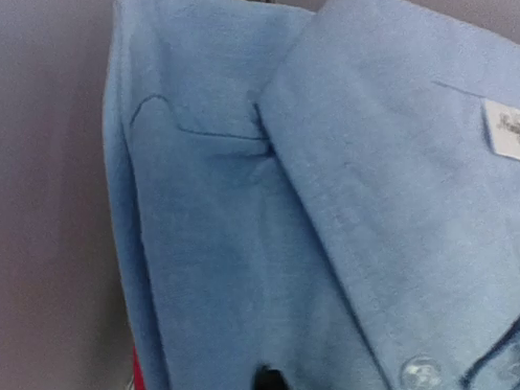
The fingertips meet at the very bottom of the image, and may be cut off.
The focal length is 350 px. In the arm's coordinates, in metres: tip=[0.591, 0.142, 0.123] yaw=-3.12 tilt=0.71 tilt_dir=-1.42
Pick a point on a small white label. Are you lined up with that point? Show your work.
Small white label: at (518, 137)
Going straight down, the gripper lands at: (237, 385)
Error right in the picture ≈ 0.094 m
Error up in the picture ≈ 0.068 m
Picture right, in the arm's axes = (cos(yaw), sin(yaw)) = (cos(-3.12), sin(-3.12)) = (-1.000, -0.022)
Picture up, in the arm's axes = (-sin(yaw), cos(yaw)) = (0.022, -1.000)
Move = error right · picture right + error up · picture up = 0.094 · (-1.000, -0.022) + 0.068 · (0.022, -1.000) = (-0.093, -0.070) m
Goal = tip + move = (0.591, 0.142) + (-0.093, -0.070) = (0.498, 0.072) m
Distance to move = √((-0.093)² + (-0.070)²) = 0.116 m
Lined up (within 0.02 m)? 0.116 ≥ 0.02, so no
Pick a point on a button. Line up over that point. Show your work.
Button: at (421, 372)
Going straight down, the gripper lands at: (237, 385)
Error right in the picture ≈ 0.052 m
Error up in the picture ≈ 0.002 m
Picture right, in the arm's axes = (cos(yaw), sin(yaw)) = (cos(-3.12), sin(-3.12)) = (-1.000, -0.022)
Picture up, in the arm's axes = (-sin(yaw), cos(yaw)) = (0.022, -1.000)
Move = error right · picture right + error up · picture up = 0.052 · (-1.000, -0.022) + 0.002 · (0.022, -1.000) = (-0.052, -0.003) m
Goal = tip + move = (0.591, 0.142) + (-0.052, -0.003) = (0.539, 0.139) m
Distance to move = √((-0.052)² + (-0.003)²) = 0.052 m
Lined up before moving (within 0.02 m)? 0.052 ≥ 0.02, so no
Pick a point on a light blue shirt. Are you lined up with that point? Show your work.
Light blue shirt: at (323, 224)
Going straight down, the gripper lands at: (237, 385)
Error right in the picture ≈ 0.026 m
Error up in the picture ≈ 0.045 m
Picture right, in the arm's axes = (cos(yaw), sin(yaw)) = (cos(-3.12), sin(-3.12)) = (-1.000, -0.022)
Picture up, in the arm's axes = (-sin(yaw), cos(yaw)) = (0.022, -1.000)
Move = error right · picture right + error up · picture up = 0.026 · (-1.000, -0.022) + 0.045 · (0.022, -1.000) = (-0.025, -0.046) m
Goal = tip + move = (0.591, 0.142) + (-0.025, -0.046) = (0.566, 0.096) m
Distance to move = √((-0.025)² + (-0.046)²) = 0.052 m
Lined up (within 0.02 m)? 0.052 ≥ 0.02, so no
